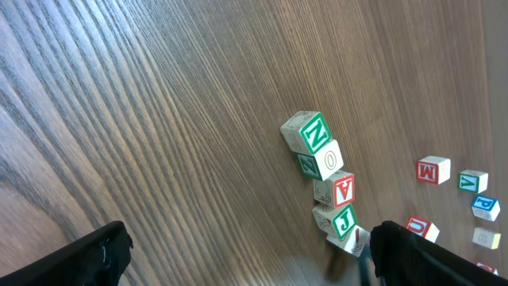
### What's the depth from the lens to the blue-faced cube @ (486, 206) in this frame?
0.462 m

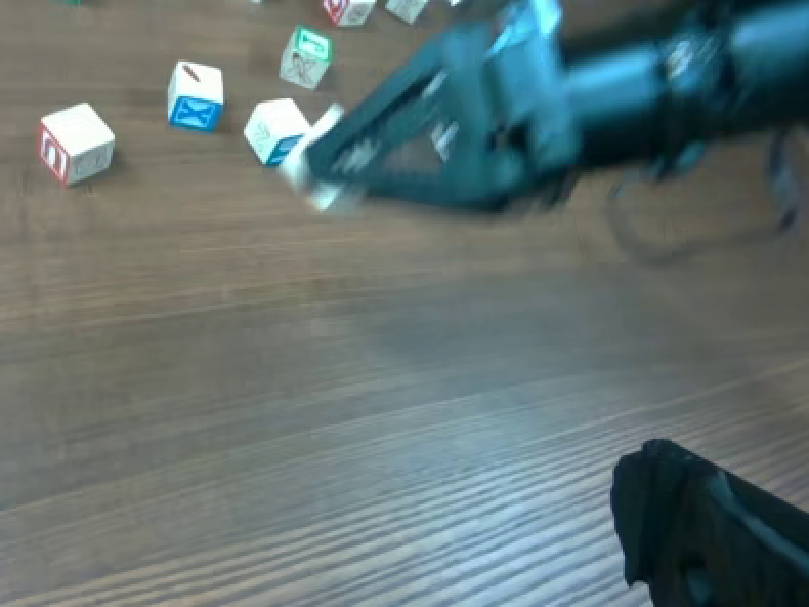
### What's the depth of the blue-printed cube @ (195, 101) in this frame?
0.425 m

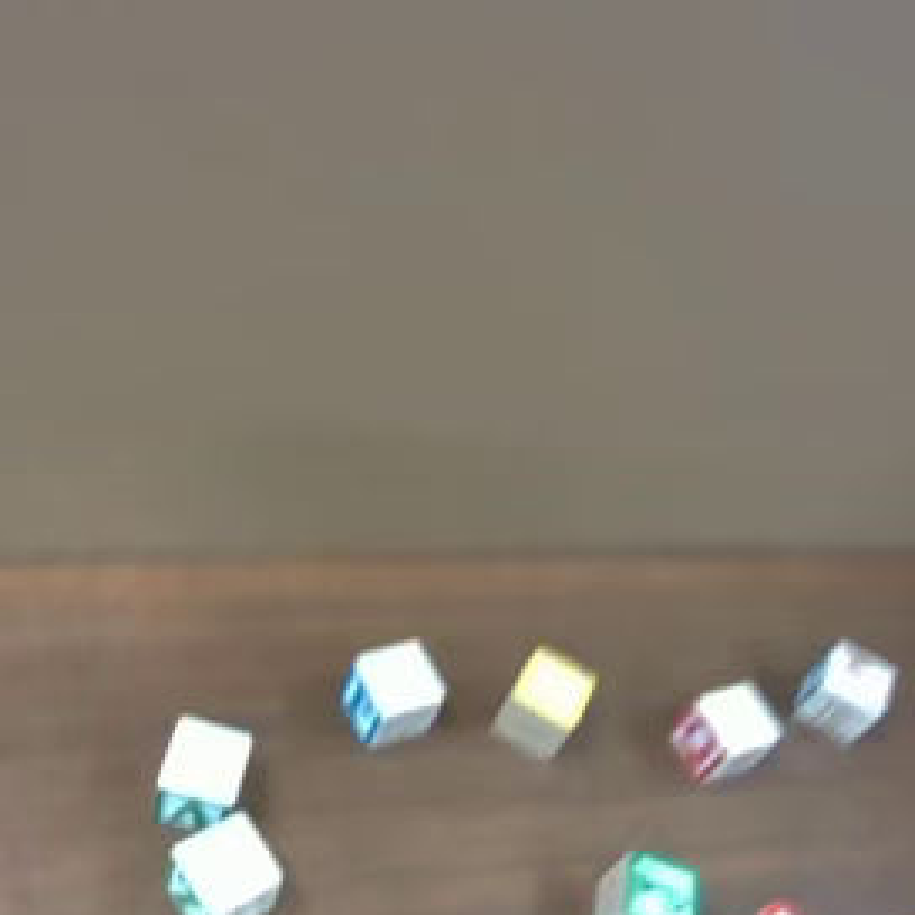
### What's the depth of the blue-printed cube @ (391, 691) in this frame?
0.447 m

